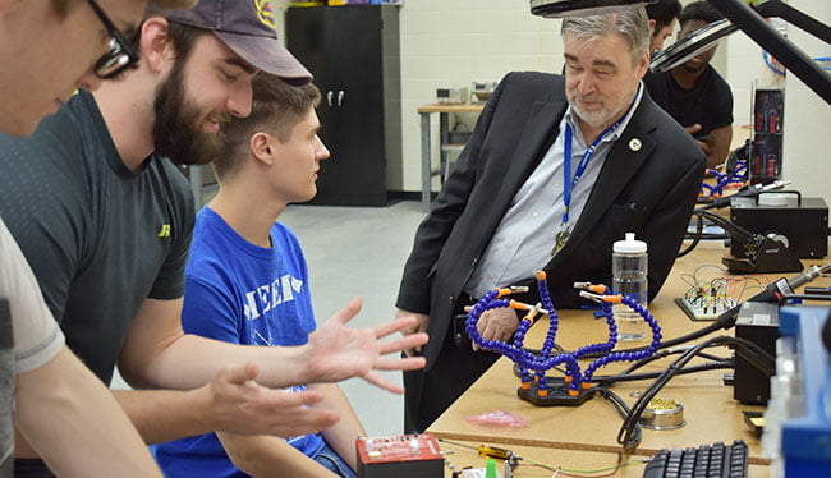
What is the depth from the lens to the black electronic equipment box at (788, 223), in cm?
275.6
